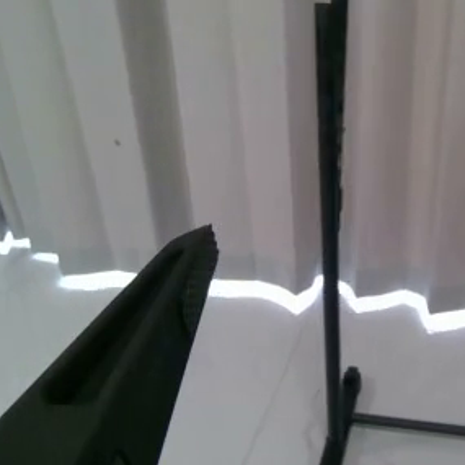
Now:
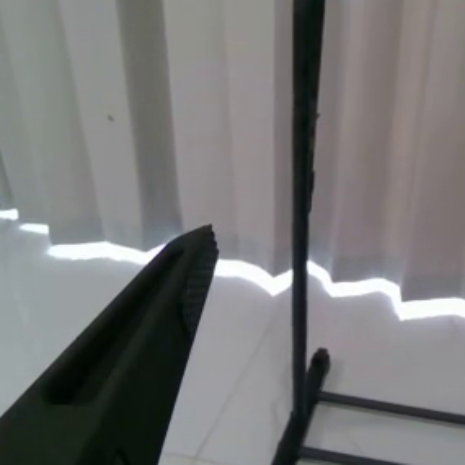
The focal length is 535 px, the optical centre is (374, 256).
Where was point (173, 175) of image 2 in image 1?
[188, 195]
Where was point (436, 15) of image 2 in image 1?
[452, 17]
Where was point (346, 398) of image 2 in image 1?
[381, 419]
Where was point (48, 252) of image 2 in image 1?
[59, 283]
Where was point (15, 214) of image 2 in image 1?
[28, 243]
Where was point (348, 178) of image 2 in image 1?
[367, 189]
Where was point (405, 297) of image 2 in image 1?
[432, 309]
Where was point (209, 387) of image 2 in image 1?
[239, 414]
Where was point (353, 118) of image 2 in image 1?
[370, 127]
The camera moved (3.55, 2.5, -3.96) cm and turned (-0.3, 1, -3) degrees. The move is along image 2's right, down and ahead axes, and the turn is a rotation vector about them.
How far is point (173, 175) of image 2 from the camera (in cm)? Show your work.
Same point in image 1: (188, 195)
Lens distortion: small
With the camera's turn undone = (188, 195) rotated by (0.3, -1, 3) degrees = (181, 182)
Disparity in x = 181 - 173 = 8 px, too small to triangulate
Depth by eye: about 139.4 cm
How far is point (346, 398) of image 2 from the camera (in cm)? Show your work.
Same point in image 1: (381, 419)
Lens distortion: small
With the camera's turn undone = (381, 419) rotated by (0.3, -1, 3) degrees = (363, 416)
Disparity in y = 416 - 398 = 18 px
Pixels from centre = 416 - 256 = 160 px
Depth = (focal length * move down - pixels from centre * move ahead) / disparity = (535 * 2.5 - 160 * (-3.96)) / 18 = (1337.5 - (-633.6)) / 18 = 1971.1 / 18 = 109.5 cm
